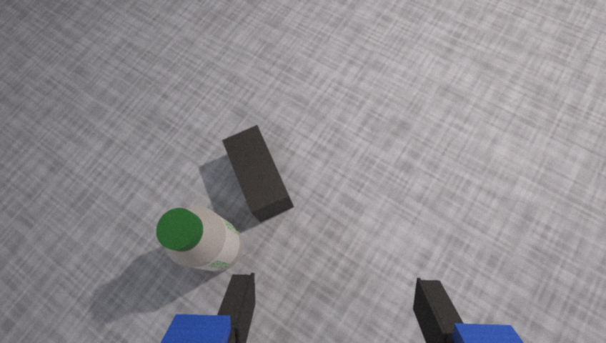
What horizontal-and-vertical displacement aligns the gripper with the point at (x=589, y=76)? 11.0 in to the right, 2.8 in up
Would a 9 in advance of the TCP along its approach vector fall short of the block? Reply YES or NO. NO
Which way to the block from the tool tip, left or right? Left
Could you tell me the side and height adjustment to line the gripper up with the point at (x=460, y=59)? 6.0 in to the right, 3.5 in up
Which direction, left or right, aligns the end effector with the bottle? Left
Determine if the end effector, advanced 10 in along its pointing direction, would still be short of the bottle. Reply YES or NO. NO
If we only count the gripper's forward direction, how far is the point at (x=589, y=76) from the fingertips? 10.7 in
